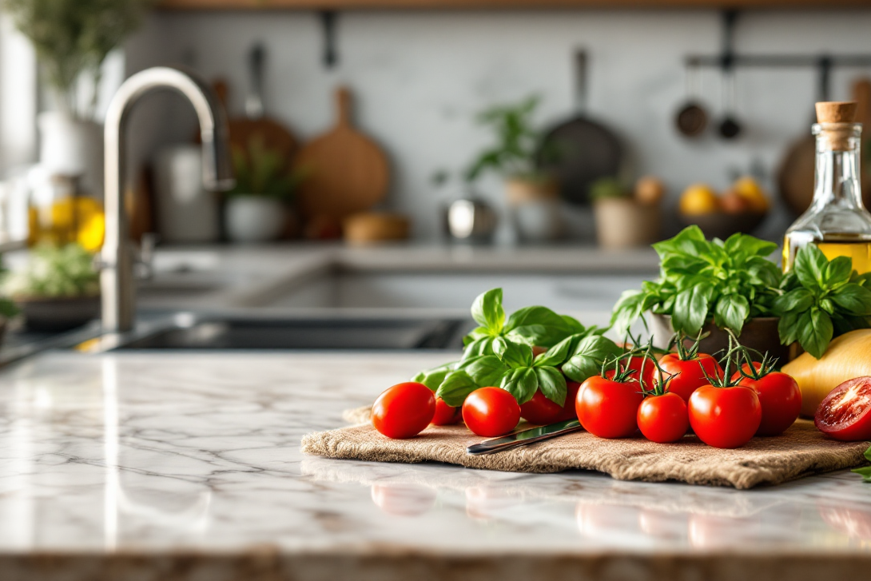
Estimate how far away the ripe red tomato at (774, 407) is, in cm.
84.0
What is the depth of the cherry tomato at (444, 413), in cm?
91.7
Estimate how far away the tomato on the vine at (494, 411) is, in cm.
84.7
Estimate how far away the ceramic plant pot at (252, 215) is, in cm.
335.5
